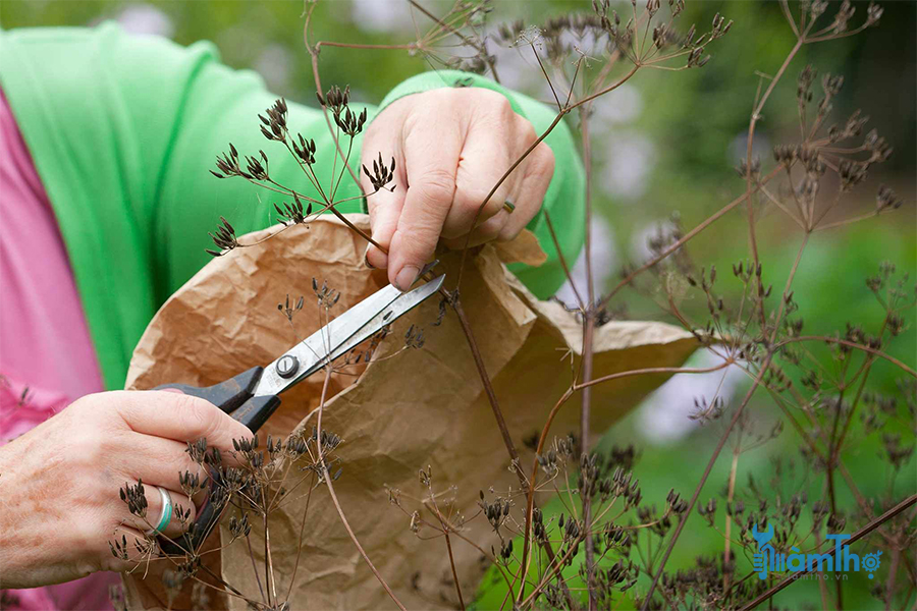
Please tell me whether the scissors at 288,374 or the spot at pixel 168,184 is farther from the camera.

the spot at pixel 168,184

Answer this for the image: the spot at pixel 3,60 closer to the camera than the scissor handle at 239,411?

no

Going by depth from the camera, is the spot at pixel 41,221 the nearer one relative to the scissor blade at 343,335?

no

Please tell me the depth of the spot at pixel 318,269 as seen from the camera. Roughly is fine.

52 cm

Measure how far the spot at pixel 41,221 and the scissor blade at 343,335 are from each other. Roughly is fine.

29 cm

